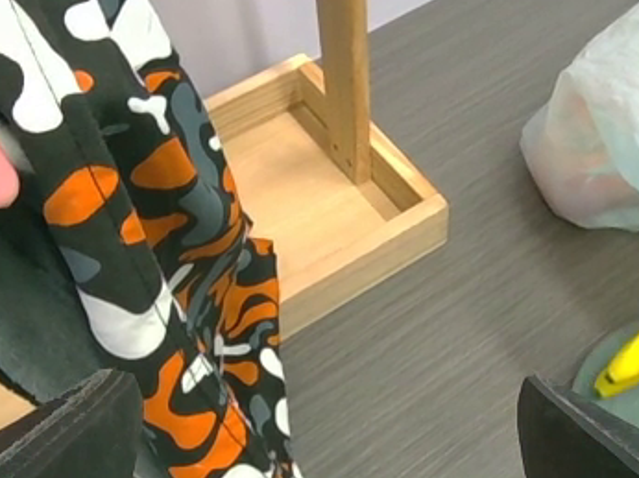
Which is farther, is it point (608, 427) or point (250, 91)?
point (250, 91)

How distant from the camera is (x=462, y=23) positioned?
2.638 ft

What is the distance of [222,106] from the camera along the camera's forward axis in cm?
69.6

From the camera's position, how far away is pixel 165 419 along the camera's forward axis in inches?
10.38

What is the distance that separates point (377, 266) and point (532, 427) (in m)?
0.463

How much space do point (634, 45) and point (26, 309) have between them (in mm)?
436

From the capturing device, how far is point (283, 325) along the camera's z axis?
22.72 inches

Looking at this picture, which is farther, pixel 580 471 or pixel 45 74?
pixel 45 74

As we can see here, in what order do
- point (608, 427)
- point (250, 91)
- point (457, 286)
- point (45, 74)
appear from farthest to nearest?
point (250, 91) → point (457, 286) → point (45, 74) → point (608, 427)

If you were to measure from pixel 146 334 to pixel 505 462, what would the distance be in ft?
1.174

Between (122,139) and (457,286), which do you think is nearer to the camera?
(122,139)

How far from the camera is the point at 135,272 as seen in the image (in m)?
0.221

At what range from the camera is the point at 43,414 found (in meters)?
0.114

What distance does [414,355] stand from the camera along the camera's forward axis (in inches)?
22.42

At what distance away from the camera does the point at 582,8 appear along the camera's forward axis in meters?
0.798

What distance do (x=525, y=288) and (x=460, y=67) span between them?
276mm

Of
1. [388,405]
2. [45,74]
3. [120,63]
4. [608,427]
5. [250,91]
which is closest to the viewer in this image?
[608,427]

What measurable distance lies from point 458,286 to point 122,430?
1.618 feet

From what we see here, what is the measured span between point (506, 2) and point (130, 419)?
77.8 cm

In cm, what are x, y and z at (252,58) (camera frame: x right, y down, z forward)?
(-6.7, -18.0, 74.7)

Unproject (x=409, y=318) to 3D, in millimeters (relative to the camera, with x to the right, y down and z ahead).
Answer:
(74, 66, 590)

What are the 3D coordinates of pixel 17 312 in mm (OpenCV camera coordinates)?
(-100, 25, 242)

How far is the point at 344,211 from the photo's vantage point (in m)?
0.657
